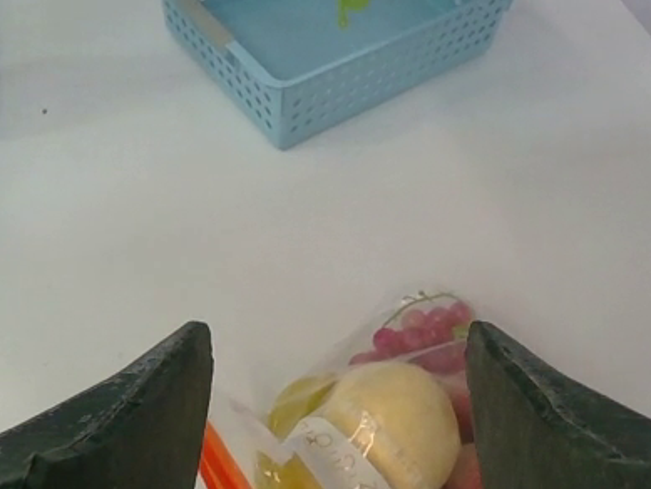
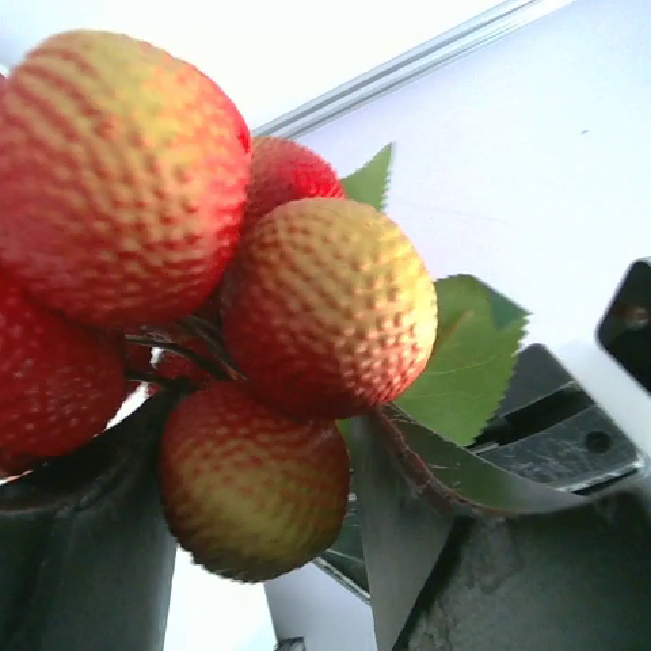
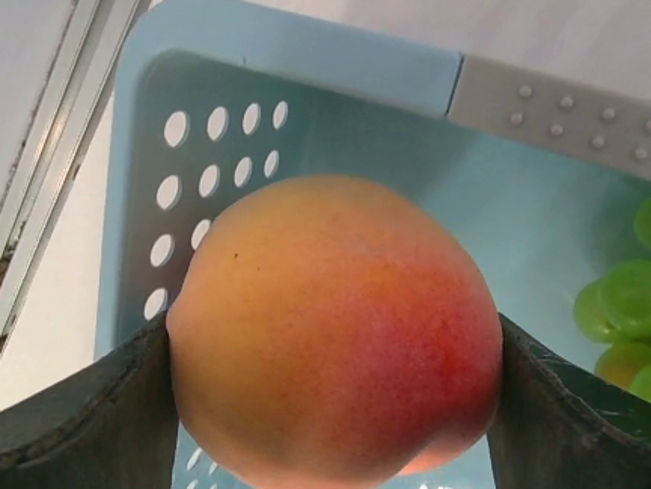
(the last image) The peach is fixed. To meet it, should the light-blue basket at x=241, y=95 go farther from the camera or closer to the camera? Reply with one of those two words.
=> closer
